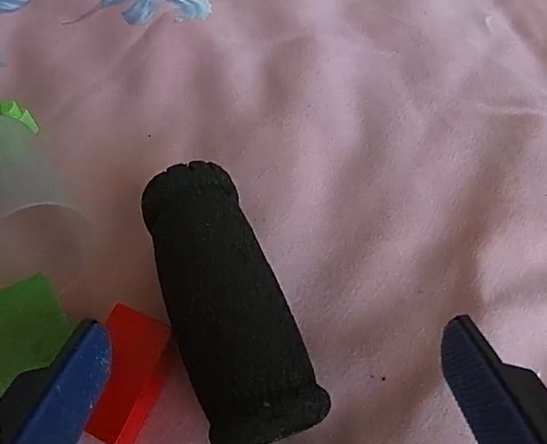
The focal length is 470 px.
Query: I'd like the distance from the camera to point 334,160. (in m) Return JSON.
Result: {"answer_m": 0.170}
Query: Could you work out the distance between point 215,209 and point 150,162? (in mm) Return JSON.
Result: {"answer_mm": 56}
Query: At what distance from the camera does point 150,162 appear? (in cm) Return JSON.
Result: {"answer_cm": 17.6}
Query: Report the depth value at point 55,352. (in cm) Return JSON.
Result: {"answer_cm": 11.6}
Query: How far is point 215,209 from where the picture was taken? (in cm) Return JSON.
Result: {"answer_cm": 13.3}
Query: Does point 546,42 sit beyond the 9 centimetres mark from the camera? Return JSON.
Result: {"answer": true}
